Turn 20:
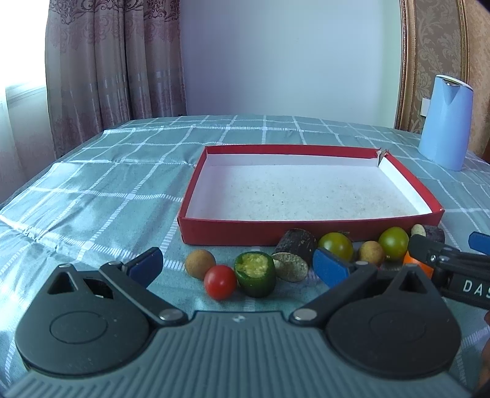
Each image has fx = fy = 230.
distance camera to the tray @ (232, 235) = 21 cm
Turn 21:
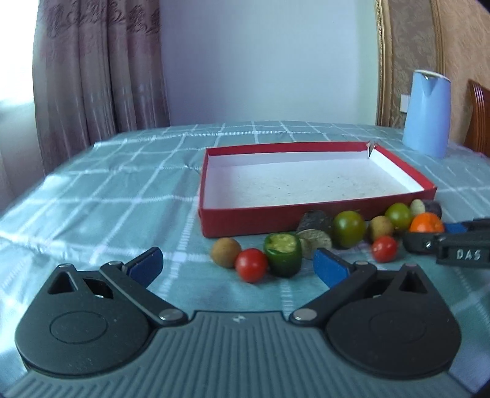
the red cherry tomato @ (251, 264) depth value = 17 cm
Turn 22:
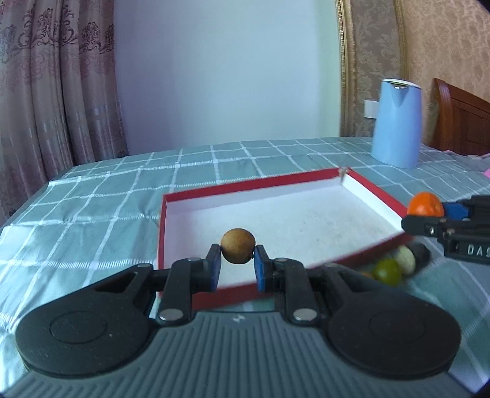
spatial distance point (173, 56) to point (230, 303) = 123 cm
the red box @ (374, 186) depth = 32 cm
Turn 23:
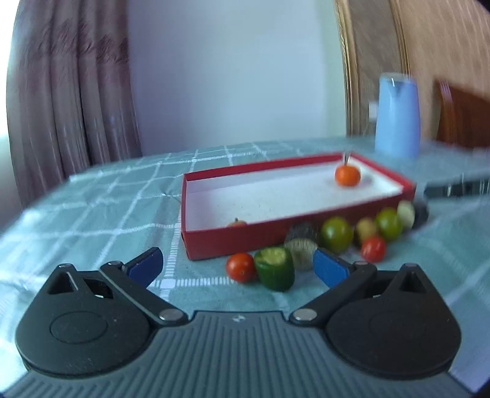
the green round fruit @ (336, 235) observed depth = 20 cm
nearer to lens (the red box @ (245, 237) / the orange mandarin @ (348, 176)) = the red box
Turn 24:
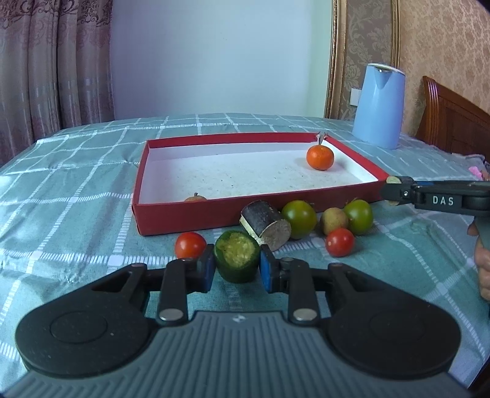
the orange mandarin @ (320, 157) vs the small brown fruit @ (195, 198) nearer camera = the small brown fruit
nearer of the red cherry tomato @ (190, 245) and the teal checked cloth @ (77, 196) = the red cherry tomato
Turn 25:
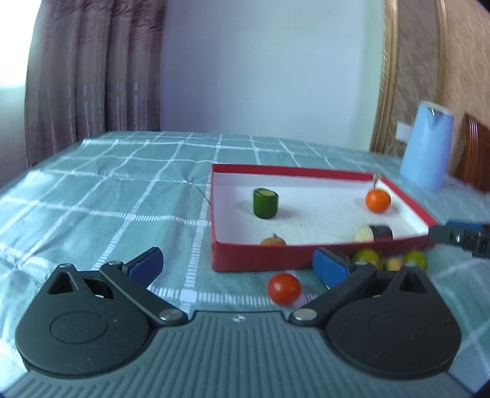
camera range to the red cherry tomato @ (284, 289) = 16 cm
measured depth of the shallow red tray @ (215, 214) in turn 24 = 20 cm
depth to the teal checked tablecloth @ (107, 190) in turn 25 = 30 cm
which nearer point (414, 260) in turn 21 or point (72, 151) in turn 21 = point (414, 260) in turn 21
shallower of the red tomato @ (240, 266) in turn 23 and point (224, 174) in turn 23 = the red tomato @ (240, 266) in turn 23
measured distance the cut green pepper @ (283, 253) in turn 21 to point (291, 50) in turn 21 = 118 cm
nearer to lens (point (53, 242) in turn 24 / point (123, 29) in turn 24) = point (53, 242) in turn 24
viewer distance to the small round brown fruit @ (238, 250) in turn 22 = 14 cm
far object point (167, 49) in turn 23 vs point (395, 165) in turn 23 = point (167, 49) in turn 23
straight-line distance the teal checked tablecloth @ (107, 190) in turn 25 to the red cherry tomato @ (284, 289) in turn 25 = 29 cm
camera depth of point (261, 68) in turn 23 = 109 cm
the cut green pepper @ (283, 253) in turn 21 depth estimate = 17 cm
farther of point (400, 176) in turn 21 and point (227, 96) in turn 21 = point (227, 96) in turn 21
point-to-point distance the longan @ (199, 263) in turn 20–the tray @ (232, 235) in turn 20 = 4 cm
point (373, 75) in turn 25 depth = 92 cm
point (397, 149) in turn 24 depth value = 53 cm
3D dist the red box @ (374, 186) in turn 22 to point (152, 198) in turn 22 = 38 cm
